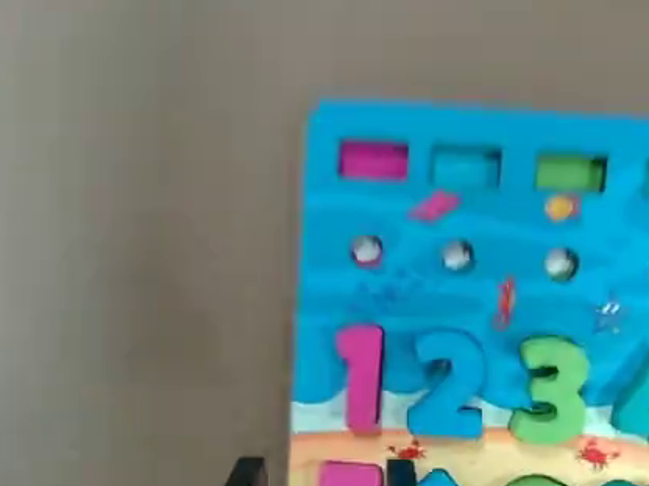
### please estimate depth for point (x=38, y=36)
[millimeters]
232 mm or so.

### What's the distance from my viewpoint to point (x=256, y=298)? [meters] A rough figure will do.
It's roughly 0.23 m from the lens.

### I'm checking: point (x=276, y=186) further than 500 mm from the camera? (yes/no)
No

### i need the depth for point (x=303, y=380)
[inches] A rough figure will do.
9 in from the camera.

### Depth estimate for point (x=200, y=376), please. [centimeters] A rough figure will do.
The depth is 23 cm.

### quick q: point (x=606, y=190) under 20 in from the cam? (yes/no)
Yes

